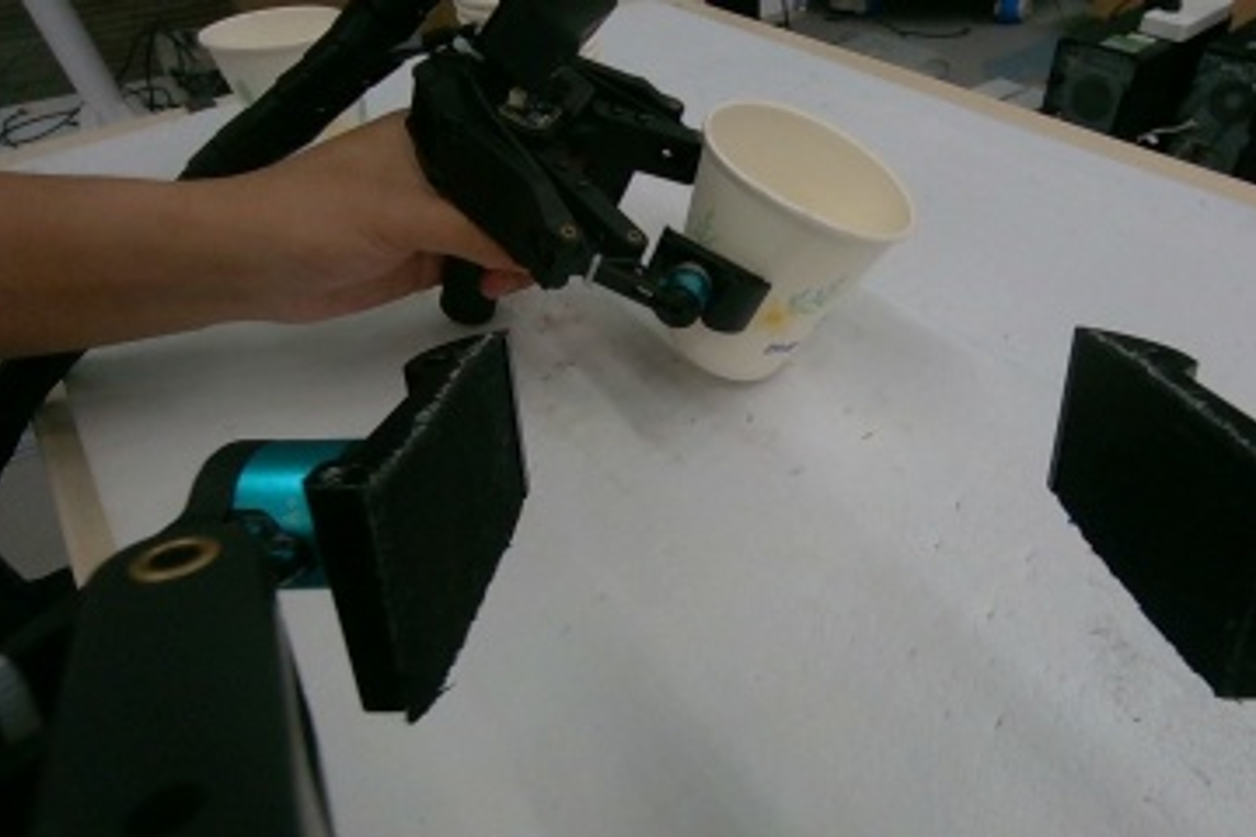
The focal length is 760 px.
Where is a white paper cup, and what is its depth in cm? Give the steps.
Pixel: (786, 162)
Edges: (698, 179), (832, 306)
Size in the image = √((832 - 698)² + (306 - 179)²) = 185 px
True size ≈ 6.3 cm
Distance = focal length × true size / size in the image = 760 × 6.3 / 185 = 25.9 cm
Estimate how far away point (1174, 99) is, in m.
1.509
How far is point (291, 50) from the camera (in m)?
0.380
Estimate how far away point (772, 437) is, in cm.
28.1
